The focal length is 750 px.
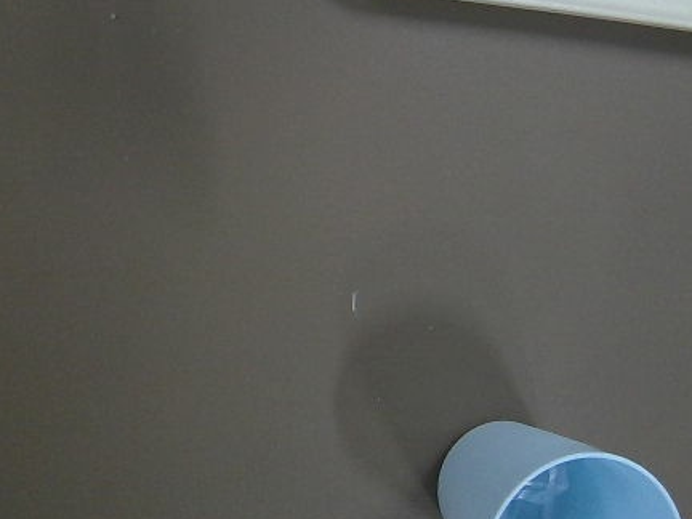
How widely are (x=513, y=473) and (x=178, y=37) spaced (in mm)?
211

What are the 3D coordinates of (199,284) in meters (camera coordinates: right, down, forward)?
(-0.060, 0.010, 0.308)

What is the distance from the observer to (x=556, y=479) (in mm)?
320

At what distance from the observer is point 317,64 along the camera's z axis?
0.31 metres

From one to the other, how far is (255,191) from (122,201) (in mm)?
53

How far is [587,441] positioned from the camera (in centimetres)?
34.2

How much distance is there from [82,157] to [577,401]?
0.24 metres

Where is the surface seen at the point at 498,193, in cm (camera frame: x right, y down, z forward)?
(6.8, -3.0, 32.8)

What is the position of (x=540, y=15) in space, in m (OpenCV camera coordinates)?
(0.088, -0.110, 0.328)

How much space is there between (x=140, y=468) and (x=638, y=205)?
0.25 metres

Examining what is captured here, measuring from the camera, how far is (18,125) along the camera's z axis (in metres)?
0.29

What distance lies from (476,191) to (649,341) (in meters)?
0.11

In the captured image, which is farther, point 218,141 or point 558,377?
point 558,377

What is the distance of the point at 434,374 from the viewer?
1.073 feet

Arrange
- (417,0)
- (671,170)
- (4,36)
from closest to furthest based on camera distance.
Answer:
(4,36) < (417,0) < (671,170)

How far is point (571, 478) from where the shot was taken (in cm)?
31.3

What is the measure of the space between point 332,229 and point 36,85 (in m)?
0.13

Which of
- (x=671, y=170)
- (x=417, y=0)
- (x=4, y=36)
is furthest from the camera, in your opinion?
(x=671, y=170)

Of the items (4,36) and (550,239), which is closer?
(4,36)

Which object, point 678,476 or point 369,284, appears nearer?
point 369,284

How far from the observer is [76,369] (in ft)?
0.99

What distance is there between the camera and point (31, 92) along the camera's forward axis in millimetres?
293

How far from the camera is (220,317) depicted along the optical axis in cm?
31.0
